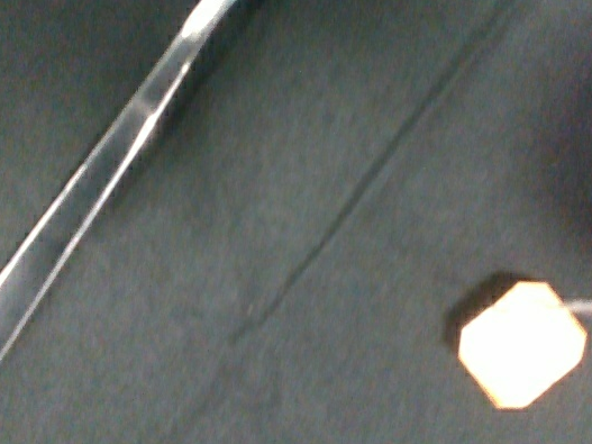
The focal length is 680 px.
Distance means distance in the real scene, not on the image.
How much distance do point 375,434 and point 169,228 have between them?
8.1 cm

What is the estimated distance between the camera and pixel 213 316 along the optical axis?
0.630 ft

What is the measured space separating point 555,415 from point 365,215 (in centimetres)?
7.6

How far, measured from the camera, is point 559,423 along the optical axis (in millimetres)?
190

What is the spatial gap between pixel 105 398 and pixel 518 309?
11.8 centimetres

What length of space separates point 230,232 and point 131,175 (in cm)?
3.2

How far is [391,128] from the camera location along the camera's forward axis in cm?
19.0

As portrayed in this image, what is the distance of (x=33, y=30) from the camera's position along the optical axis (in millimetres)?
193

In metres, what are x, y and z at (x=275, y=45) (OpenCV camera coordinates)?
(-0.006, -0.049, 0.191)

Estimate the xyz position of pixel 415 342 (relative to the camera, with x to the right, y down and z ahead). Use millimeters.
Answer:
(33, 33, 191)

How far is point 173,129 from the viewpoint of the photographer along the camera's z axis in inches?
7.54

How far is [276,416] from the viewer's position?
192mm

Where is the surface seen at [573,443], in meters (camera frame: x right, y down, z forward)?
(0.076, 0.061, 0.190)

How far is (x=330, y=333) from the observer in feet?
0.63

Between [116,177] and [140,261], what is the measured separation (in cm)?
2.5

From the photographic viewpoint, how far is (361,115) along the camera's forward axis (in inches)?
7.48

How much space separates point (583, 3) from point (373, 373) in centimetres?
11.7

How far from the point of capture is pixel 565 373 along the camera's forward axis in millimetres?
190
